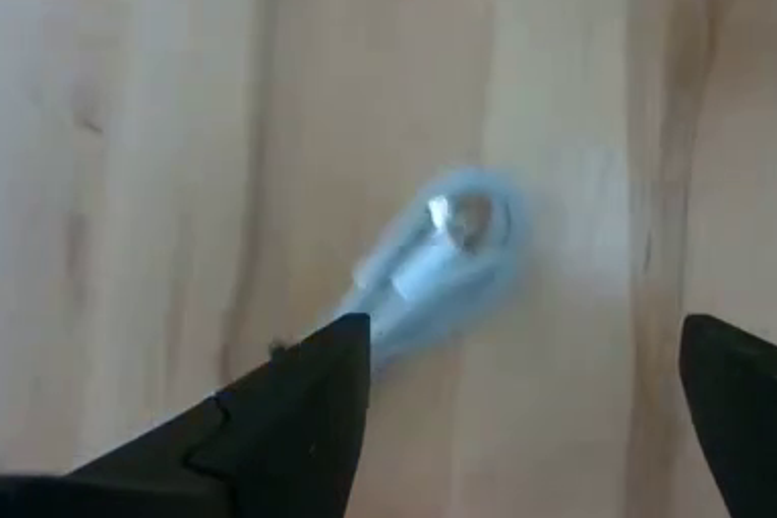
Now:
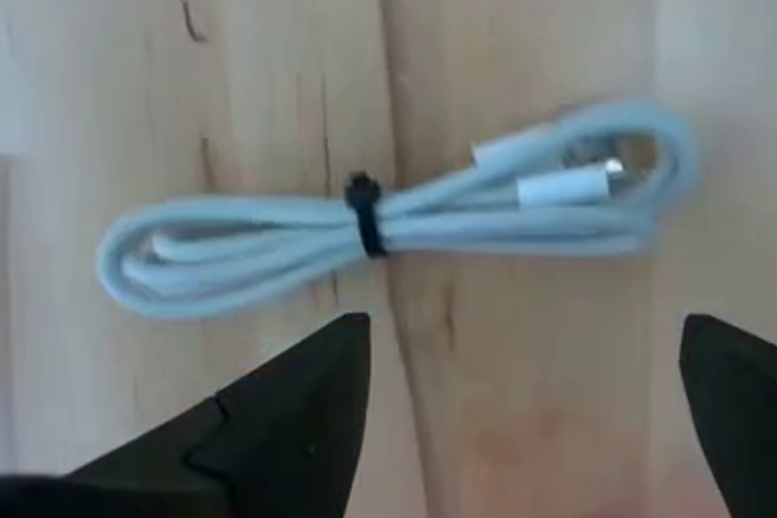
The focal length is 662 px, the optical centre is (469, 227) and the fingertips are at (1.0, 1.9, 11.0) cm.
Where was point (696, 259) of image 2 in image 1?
[501, 372]
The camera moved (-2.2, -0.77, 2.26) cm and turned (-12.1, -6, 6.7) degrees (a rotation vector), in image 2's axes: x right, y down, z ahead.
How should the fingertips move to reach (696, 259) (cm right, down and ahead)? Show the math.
Same point in image 1: (501, 372)
Lens distortion: small
Corrected for the turn = (501, 372) rotated by (12.1, 6, -6.7) degrees = (578, 222)
Shift in x = 578 - 696 = -118 px
Pixels from centre = 578 - 469 = 109 px
Depth = (focal length * move right - pixels from centre * move ahead) / shift = (662 * (-2.2) - 109 * 2.26) / (-118) = (-1456.4 - 246.34) / (-118) = -1702.74 / (-118) = 14.4 cm
Right of the camera = (x - centre x) * depth / focal length = (696 - 469) * 14.4 / 662 = 4.9 cm
Down from the camera = (y - centre y) * depth / focal length = (259 - 227) * 14.4 / 662 = 0.7 cm
Offset = (right, down, depth) - fingertips = (4.9, 0.7, 14.4) - (1.0, 1.9, 11.0) = (3.9, -1.2, 3.4) cm
Between the fingers? no
